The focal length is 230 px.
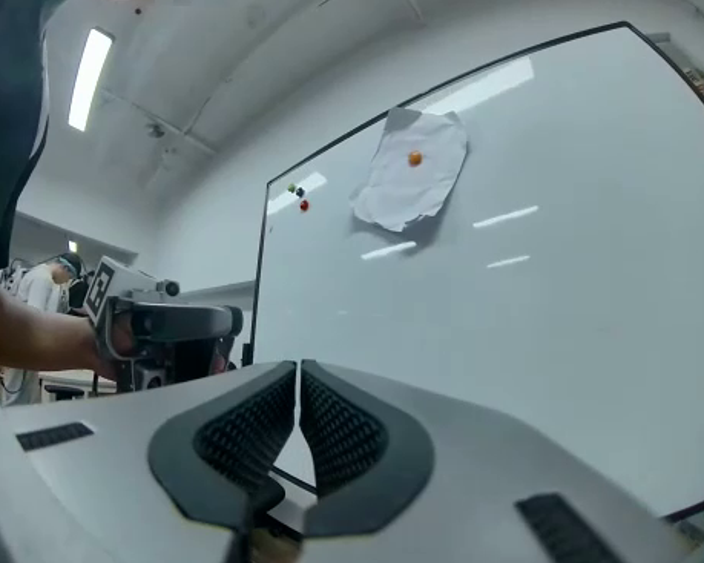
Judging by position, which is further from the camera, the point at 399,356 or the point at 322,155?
the point at 322,155

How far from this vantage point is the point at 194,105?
158.7cm

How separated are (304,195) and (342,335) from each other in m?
0.421

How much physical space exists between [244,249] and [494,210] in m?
1.426

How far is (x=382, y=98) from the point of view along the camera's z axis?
1.121 meters

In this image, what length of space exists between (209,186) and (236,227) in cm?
106.0

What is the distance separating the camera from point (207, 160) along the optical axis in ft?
7.017

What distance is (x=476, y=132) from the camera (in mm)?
403

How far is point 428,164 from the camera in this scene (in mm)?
451

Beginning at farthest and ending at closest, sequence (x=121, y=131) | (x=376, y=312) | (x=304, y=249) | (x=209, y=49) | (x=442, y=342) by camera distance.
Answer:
1. (x=121, y=131)
2. (x=209, y=49)
3. (x=304, y=249)
4. (x=376, y=312)
5. (x=442, y=342)

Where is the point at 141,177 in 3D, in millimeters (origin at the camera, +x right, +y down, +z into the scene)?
(-2958, -1445, 2242)

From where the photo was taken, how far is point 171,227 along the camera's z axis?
2516mm

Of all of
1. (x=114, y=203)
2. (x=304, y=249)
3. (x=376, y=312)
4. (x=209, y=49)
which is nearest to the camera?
(x=376, y=312)

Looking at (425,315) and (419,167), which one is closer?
(425,315)

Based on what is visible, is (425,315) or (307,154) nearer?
(425,315)

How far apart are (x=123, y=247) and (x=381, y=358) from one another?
155.32 inches

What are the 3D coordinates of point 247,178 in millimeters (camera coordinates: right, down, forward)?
(-830, -833, 1628)

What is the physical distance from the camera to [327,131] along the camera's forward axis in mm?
1282

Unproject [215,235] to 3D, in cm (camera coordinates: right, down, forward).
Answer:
(-112.8, -36.9, 168.0)

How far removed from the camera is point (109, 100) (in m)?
1.079

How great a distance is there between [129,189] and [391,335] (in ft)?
14.052

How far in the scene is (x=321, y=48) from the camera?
1253 millimetres

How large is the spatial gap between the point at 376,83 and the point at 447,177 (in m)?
1.269
